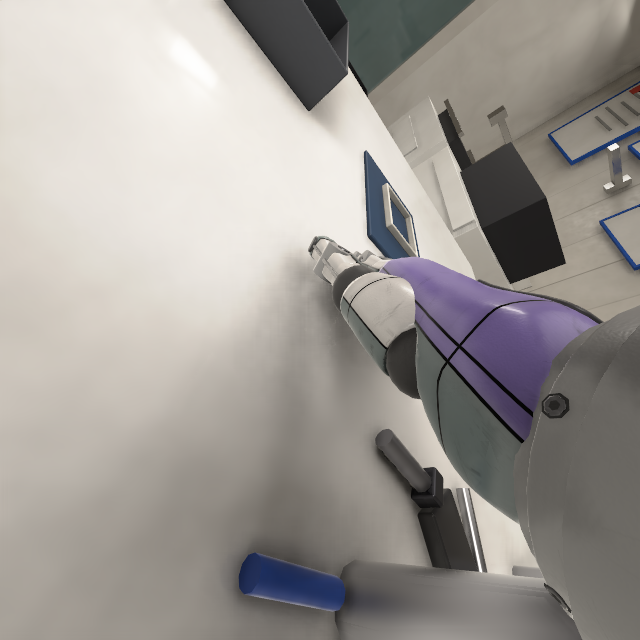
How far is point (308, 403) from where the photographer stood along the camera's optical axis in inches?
5.80

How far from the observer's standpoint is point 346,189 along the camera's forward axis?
0.29 m

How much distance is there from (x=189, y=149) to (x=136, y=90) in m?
0.03

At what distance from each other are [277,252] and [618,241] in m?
2.97

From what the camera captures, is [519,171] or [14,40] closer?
[14,40]

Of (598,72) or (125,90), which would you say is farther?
(598,72)

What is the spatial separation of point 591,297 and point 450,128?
5.005ft

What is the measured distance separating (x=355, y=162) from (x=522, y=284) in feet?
8.93

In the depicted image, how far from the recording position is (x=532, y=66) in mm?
2867

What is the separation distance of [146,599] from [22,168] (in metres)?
0.12

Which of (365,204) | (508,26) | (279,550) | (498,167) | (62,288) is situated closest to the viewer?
(62,288)

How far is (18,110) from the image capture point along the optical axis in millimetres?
94

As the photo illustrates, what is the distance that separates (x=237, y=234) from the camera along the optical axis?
150mm

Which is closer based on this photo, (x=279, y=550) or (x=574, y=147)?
(x=279, y=550)

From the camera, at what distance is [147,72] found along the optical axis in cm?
14.1

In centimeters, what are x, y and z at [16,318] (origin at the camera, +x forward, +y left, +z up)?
(7.7, 7.5, 0.0)

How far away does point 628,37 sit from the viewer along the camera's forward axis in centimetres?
267.1

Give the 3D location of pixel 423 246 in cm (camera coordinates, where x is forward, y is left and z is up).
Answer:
(45.5, -15.2, 10.8)

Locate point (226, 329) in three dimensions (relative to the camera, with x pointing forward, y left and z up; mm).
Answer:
(125, 38, -4)

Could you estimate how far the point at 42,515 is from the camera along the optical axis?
2.70 inches

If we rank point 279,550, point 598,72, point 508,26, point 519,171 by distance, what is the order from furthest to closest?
point 598,72
point 508,26
point 519,171
point 279,550

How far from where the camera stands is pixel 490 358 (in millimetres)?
62

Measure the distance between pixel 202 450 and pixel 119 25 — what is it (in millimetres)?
184
